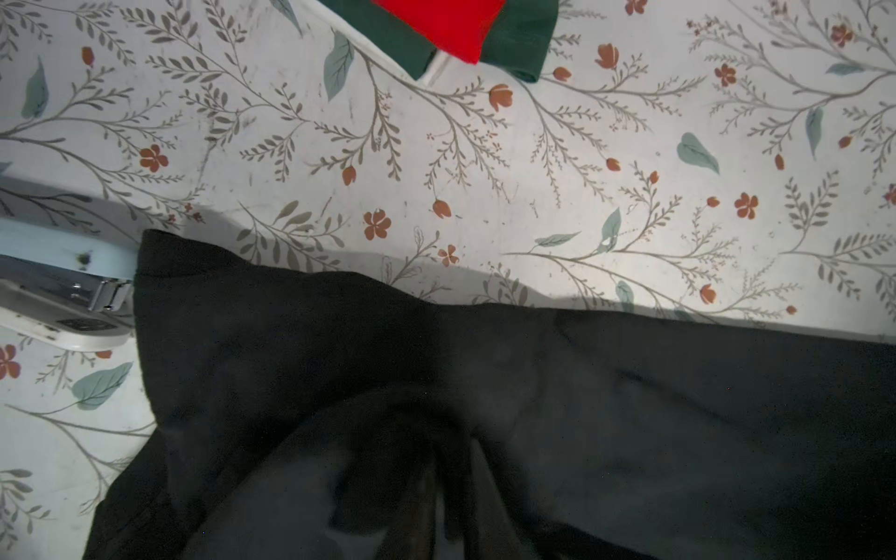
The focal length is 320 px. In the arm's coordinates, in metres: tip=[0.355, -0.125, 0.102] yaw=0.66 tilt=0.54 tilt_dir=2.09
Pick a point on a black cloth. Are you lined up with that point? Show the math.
Black cloth: at (670, 440)
Where the gripper would land: (432, 385)
Offset right in the picture ≈ 0.132 m
Offset up in the picture ≈ -0.028 m
Picture right, in the arm's axes = (cos(yaw), sin(yaw)) = (cos(0.66), sin(0.66)) = (0.790, 0.613)
Picture up, in the arm's axes = (-sin(yaw), cos(yaw)) = (-0.613, 0.790)
Move = offset right × picture right + offset up × picture up = 0.132 × (0.790, 0.613) + (-0.028) × (-0.613, 0.790) = (0.121, 0.059) m
New position = tip + move = (0.355, -0.125) + (0.121, 0.059) = (0.476, -0.066) m
Length of the move = √(0.121² + 0.059²) = 0.135 m
Lined up (within 0.02 m)? 0.135 ≥ 0.02, so no
